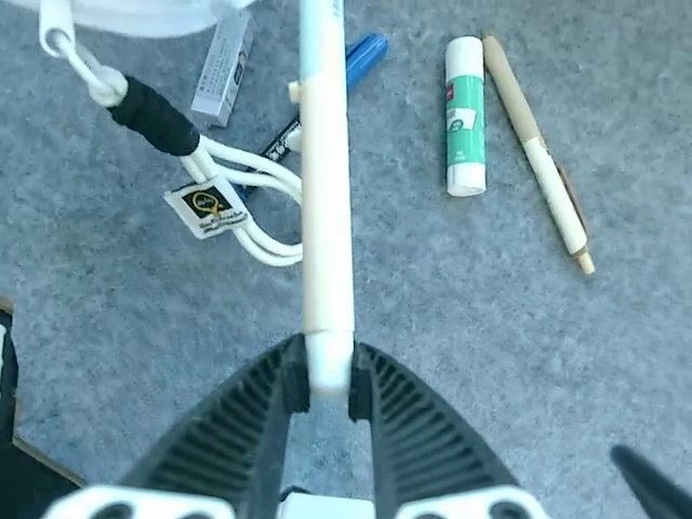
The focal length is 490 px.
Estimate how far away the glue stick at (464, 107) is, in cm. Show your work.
Actual span ≈ 8.3 cm
Opposite edges: (464, 37), (466, 196)
Span in pixels = √((466 − 464)² + (196 − 37)²) = 159 px
Depth = focal length × actual span / span in pixels = 490 × 8.3 / 159 = 25.6 cm
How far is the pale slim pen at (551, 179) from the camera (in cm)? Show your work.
Actual span ≈ 14.1 cm
Opposite edges: (486, 32), (592, 272)
Span in pixels = √((592 − 486)² + (272 − 32)²) = 262 px
Depth = focal length × actual span / span in pixels = 490 × 14.1 / 262 = 26.4 cm
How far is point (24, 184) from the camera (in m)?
0.254
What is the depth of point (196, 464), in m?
0.084
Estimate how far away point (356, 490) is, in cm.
24.3
